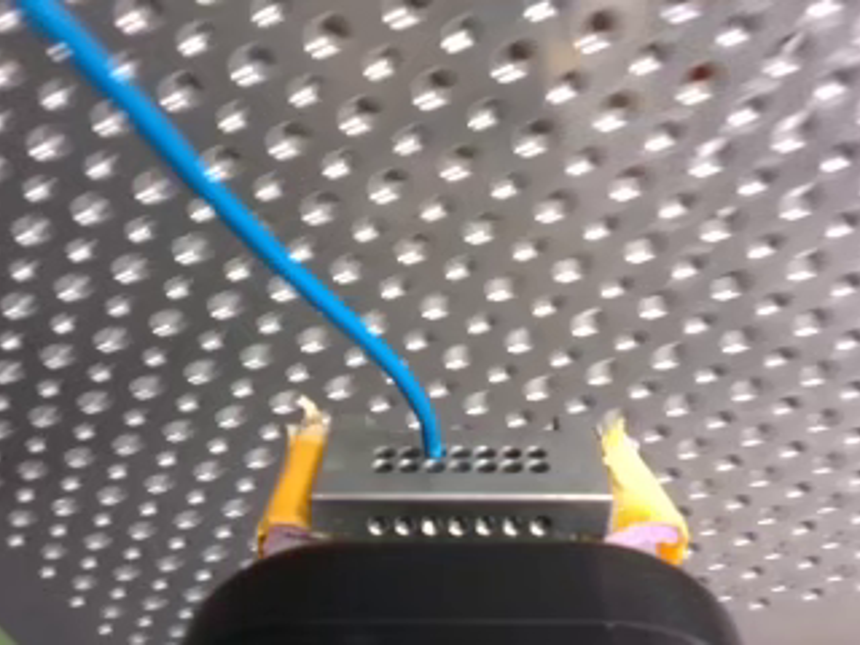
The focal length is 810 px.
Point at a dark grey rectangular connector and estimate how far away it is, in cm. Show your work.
Pixel: (514, 487)
Edge pixels: (318, 479), (606, 479)
Apparent size = 606 - 318 = 288 px
Actual size ≈ 4.0 cm
Depth = focal length × actual size / apparent size = 810 × 4.0 / 288 = 11.2 cm
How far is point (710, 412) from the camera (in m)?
0.258
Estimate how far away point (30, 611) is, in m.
0.341
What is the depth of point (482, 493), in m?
0.111
